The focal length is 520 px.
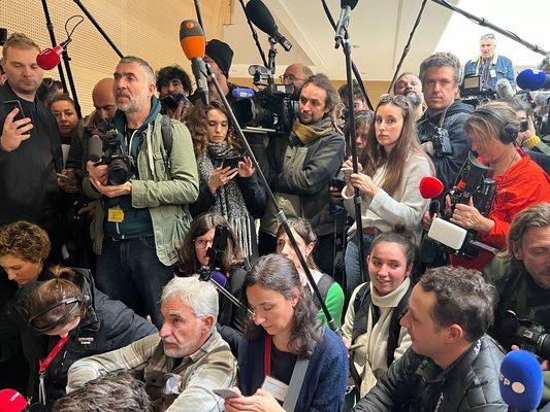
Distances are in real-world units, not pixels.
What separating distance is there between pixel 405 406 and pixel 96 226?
4.46 ft

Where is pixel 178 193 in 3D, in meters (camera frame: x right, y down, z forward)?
(-0.38, -0.05, 2.04)

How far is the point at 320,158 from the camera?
229 cm

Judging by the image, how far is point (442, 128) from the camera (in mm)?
2238

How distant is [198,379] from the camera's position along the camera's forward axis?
152cm

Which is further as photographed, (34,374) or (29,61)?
(29,61)

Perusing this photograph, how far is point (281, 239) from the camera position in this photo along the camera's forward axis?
2096 millimetres

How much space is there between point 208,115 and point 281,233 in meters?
0.65

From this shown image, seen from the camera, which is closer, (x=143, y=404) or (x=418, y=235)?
(x=143, y=404)

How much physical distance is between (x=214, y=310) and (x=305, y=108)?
1.10 metres

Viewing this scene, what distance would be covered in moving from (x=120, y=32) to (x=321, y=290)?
3.11 m

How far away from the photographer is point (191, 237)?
206cm

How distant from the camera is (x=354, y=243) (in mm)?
2149

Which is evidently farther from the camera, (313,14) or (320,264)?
(313,14)

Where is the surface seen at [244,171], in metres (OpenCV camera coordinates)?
(-0.13, -0.15, 2.25)

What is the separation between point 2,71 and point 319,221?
1.66 m

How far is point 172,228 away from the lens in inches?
82.5

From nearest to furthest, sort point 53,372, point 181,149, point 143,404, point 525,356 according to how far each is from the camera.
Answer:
point 525,356, point 143,404, point 53,372, point 181,149

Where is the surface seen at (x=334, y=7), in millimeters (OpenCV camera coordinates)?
(629, -2086, 5486)

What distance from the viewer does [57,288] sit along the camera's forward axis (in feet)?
5.78

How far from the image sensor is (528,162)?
1.79 m

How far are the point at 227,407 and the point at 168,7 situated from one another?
4.33 meters

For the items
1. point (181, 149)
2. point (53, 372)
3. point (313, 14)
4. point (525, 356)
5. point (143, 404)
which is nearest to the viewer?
point (525, 356)
